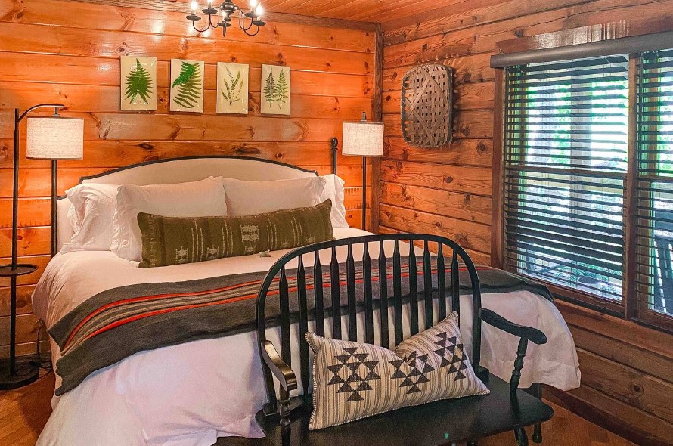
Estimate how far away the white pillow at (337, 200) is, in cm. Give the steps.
Edges: (330, 174), (335, 228)
Real span ≈ 36.5 cm
Span in pixels = √((335 − 330)² + (228 − 174)²) = 54 px
Focal length ≈ 650 px
Distance = focal length × real span ÷ span in pixels = 650 × 36.5 ÷ 54 = 439.4 cm
